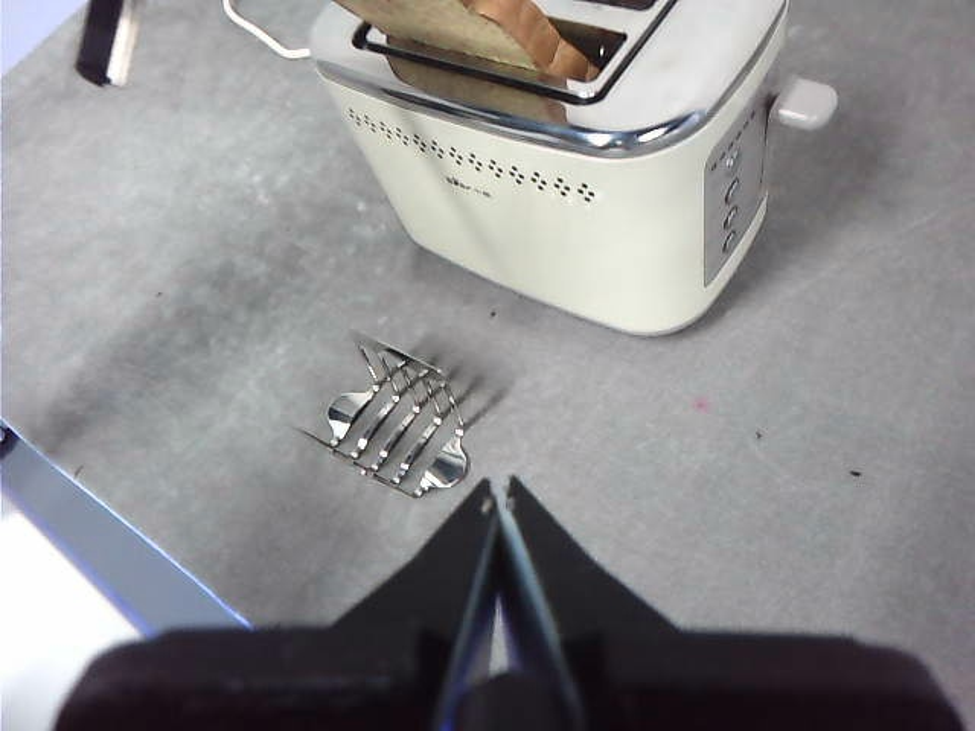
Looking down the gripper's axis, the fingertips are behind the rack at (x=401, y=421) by 32.0 centimeters.
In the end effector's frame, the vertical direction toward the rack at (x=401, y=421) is down.
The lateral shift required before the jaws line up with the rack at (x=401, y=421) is 6.8 centimeters to the left.
